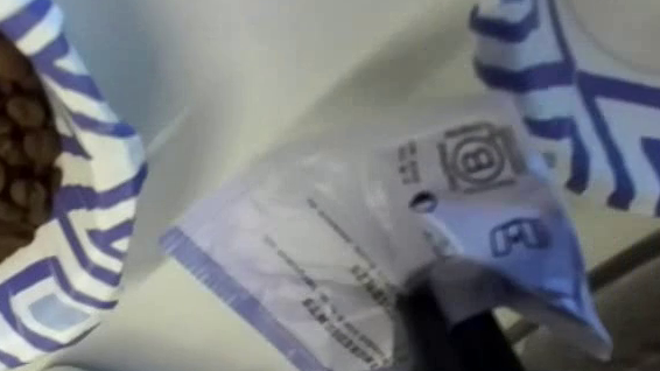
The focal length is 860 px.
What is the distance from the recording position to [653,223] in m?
0.274

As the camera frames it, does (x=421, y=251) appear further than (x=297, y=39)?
No

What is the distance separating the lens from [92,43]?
205mm

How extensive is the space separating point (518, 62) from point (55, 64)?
9.3 cm

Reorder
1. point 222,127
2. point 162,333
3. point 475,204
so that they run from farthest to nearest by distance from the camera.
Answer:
point 162,333 > point 222,127 > point 475,204

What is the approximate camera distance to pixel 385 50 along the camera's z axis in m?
0.218

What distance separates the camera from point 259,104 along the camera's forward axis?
0.223 meters

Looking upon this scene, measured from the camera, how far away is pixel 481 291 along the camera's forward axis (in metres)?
0.154

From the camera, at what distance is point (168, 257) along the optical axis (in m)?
0.258

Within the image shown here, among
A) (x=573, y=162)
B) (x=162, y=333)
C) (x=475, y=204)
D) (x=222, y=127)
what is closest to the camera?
(x=475, y=204)

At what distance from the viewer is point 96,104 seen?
0.171 meters

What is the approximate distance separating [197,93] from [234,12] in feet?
0.082

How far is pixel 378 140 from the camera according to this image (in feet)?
0.487

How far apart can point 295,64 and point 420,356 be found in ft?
0.325

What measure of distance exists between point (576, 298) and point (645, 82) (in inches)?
3.78

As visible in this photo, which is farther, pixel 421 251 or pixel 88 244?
pixel 88 244

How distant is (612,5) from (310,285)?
0.110 metres

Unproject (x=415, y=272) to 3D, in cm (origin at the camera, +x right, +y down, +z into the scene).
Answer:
(1.5, 1.6, 15.5)

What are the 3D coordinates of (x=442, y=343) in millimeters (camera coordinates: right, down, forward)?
(19, 27, 145)

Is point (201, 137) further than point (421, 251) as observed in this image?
Yes

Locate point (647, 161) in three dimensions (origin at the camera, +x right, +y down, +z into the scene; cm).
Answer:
(7.7, -0.5, 21.5)

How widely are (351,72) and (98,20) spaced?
63 mm

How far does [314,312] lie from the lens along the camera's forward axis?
0.519 feet
